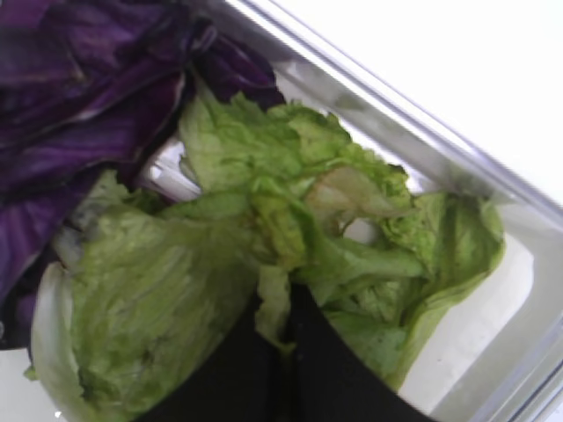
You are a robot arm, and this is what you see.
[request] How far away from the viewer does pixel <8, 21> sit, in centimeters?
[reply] 11.0 centimeters
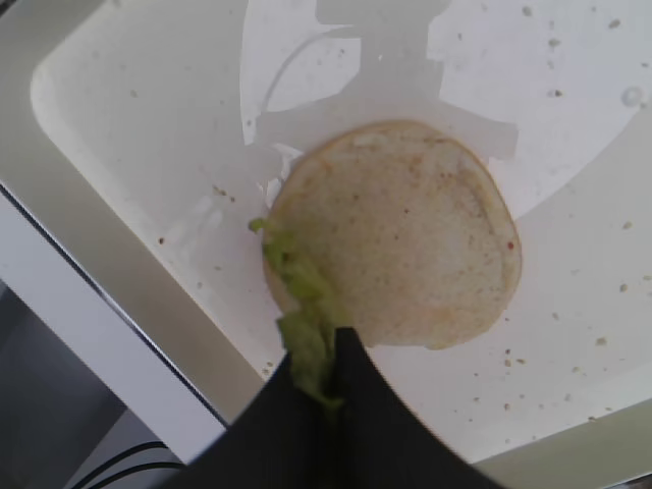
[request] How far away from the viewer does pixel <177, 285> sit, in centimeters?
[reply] 20.4 centimeters
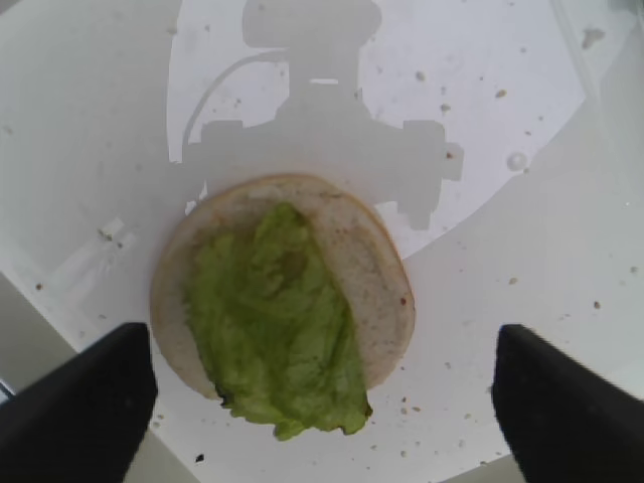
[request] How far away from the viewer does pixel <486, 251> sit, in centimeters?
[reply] 17.3 centimeters
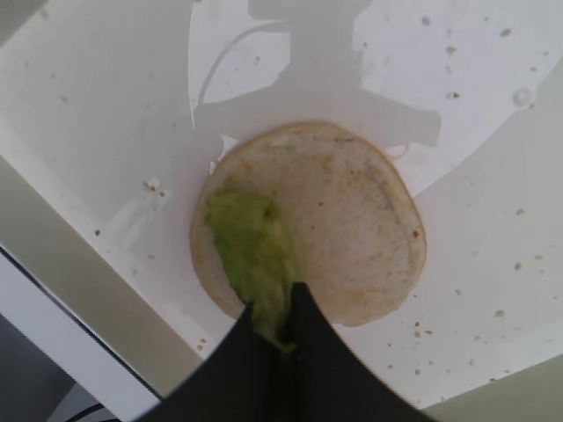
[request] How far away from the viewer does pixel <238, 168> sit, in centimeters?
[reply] 15.3 centimeters
